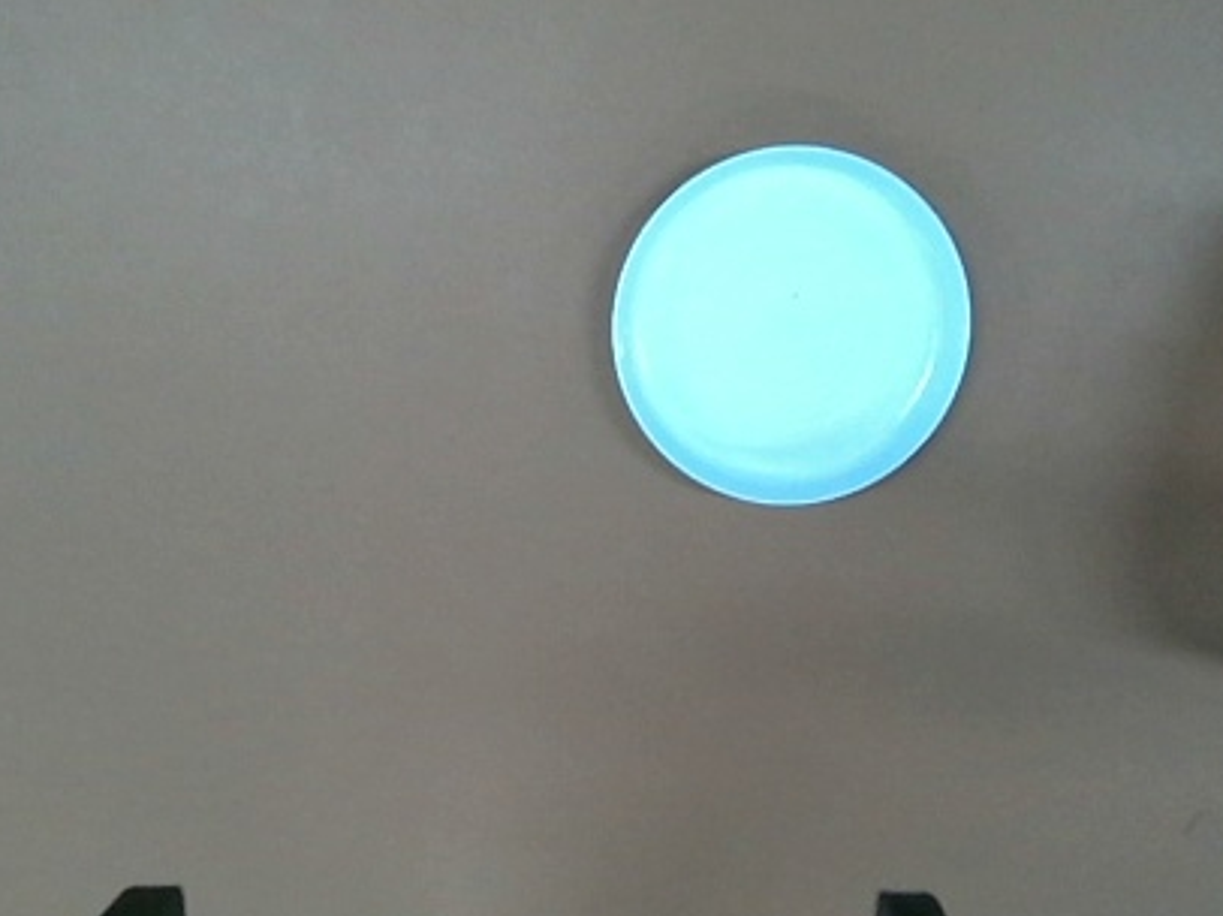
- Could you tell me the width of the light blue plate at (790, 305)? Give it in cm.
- Close to 18.5cm.
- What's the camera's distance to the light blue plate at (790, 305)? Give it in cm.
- 61.9cm, roughly.
